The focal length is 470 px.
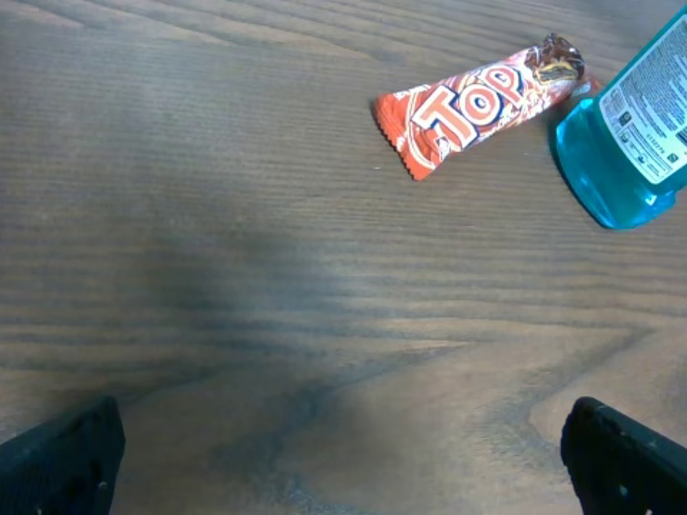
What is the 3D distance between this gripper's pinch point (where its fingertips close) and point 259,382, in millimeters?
94

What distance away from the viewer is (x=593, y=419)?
0.278ft

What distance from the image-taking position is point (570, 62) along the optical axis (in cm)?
29.6

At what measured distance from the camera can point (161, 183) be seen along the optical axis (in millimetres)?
209

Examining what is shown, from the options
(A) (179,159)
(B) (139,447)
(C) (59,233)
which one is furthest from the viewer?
(A) (179,159)

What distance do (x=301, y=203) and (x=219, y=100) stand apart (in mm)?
72

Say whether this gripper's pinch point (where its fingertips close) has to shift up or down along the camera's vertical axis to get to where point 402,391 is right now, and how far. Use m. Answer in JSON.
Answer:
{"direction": "down", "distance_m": 0.022}

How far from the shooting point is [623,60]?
36.5 cm

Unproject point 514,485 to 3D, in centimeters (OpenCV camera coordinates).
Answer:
(7.0, 9.4, 19.1)

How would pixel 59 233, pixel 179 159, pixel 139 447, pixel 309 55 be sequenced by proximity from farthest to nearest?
1. pixel 309 55
2. pixel 179 159
3. pixel 59 233
4. pixel 139 447

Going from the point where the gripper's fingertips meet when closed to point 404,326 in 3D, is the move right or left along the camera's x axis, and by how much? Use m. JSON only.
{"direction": "right", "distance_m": 0.029}

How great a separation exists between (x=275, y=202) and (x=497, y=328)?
122mm

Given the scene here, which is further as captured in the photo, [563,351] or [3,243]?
[563,351]

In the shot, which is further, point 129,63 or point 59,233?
point 129,63

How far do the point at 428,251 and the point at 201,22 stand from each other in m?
0.182

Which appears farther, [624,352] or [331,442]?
[624,352]

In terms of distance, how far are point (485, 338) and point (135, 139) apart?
0.619ft

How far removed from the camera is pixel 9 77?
21.3cm

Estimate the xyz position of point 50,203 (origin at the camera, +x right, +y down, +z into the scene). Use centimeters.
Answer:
(-12.2, -2.2, 19.1)

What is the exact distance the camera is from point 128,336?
0.578ft

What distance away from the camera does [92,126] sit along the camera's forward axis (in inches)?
8.37

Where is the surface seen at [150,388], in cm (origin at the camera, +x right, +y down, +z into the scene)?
(-7.1, 4.8, 17.0)

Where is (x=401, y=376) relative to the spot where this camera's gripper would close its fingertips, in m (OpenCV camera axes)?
(0.026, 0.017, 0.104)

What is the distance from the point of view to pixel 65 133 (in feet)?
0.680

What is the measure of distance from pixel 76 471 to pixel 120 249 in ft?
0.401

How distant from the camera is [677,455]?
68mm

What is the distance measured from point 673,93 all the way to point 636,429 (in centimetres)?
20.7
